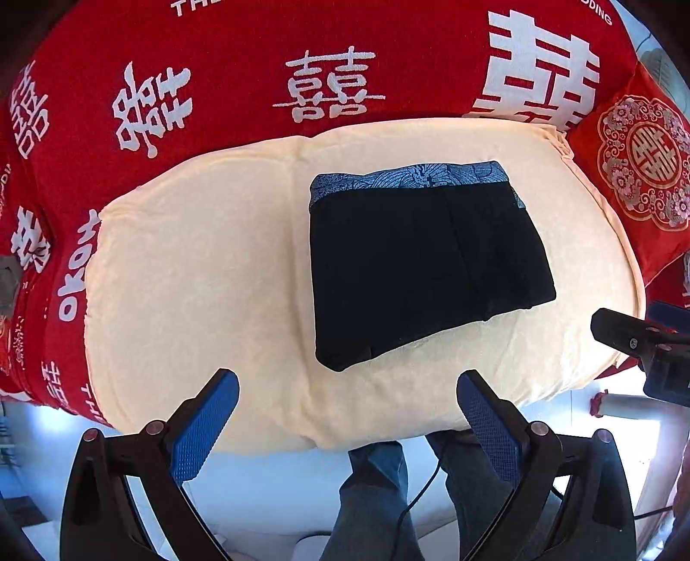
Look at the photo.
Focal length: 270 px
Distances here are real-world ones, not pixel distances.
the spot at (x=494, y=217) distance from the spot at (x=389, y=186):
123 mm.
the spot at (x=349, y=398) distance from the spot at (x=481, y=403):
234 mm.
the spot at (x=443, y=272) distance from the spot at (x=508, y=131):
414 mm.
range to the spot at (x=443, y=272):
244 mm.
